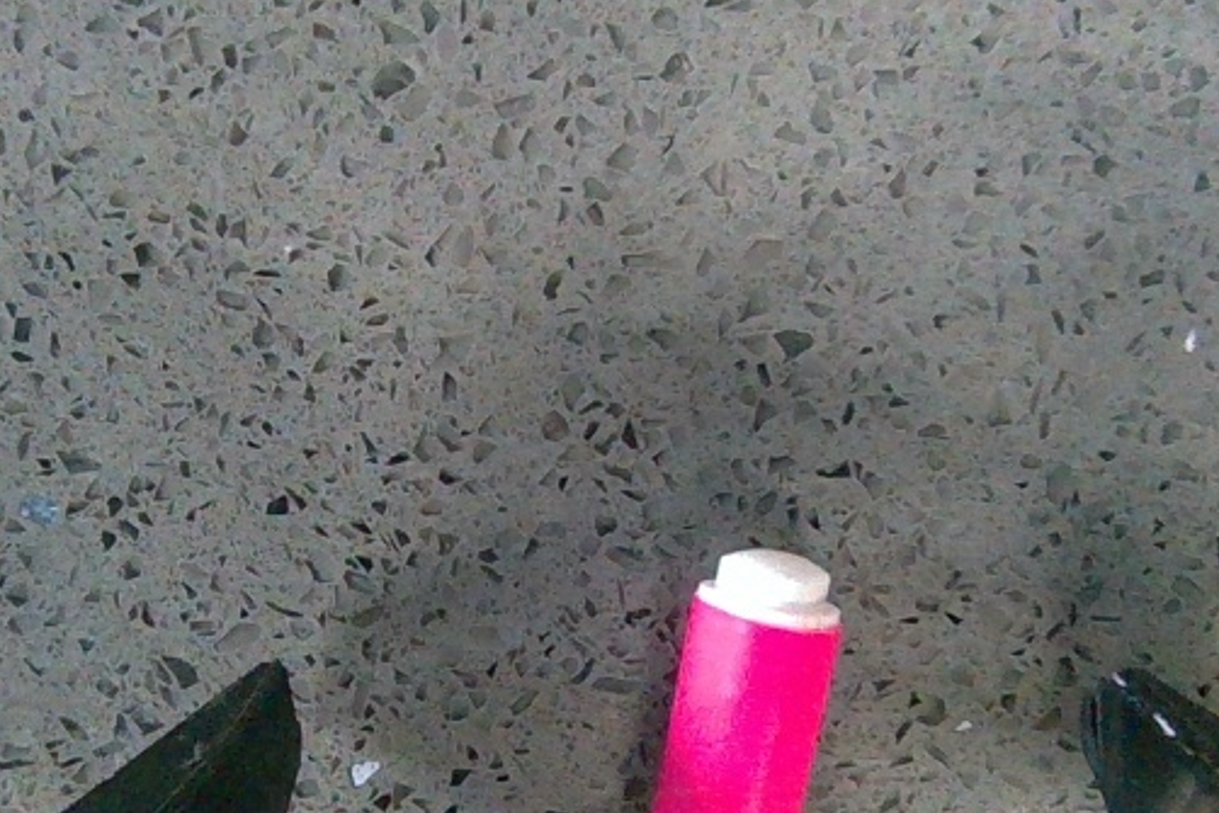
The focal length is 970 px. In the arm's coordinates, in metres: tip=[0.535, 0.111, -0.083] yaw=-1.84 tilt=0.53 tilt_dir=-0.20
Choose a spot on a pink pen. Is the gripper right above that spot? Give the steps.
Pink pen: at (729, 809)
Spot straight below the gripper: (671, 697)
Error right in the image ≈ 0.006 m
Error up in the image ≈ -0.011 m
Image right, in the arm's axes = (cos(yaw), sin(yaw)) = (cos(-1.84), sin(-1.84)) = (-0.266, -0.964)
Image up, in the arm's axes = (-sin(yaw), cos(yaw)) = (0.964, -0.266)
Move = error right × image right + error up × image up = 0.006 × (-0.266, -0.964) + (-0.011) × (0.964, -0.266) = (-0.012, -0.003) m
Goal = tip + move = (0.535, 0.111) + (-0.012, -0.003) = (0.523, 0.108) m
Length of the move = √((-0.012)² + (-0.003)²) = 0.012 m
Lined up (within 0.02 m)? 0.012 < 0.02, so yes
